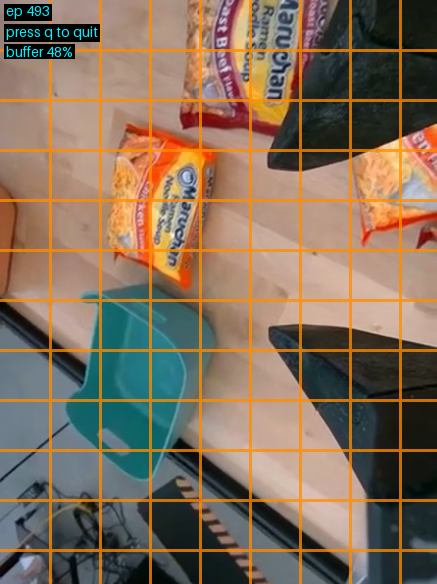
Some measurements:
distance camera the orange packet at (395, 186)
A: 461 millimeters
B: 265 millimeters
B: 265 millimeters
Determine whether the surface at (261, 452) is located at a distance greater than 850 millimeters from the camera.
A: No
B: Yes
A: No
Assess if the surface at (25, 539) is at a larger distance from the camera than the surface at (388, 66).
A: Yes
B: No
A: Yes
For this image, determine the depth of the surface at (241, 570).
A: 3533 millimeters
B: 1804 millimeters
B: 1804 millimeters
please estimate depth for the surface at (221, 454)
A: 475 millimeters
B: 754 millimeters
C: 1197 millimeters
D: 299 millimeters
A: 475 millimeters
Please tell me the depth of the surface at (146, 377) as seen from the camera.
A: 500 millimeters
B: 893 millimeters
A: 500 millimeters
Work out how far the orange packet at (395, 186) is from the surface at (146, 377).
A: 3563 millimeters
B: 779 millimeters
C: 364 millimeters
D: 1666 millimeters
C: 364 millimeters
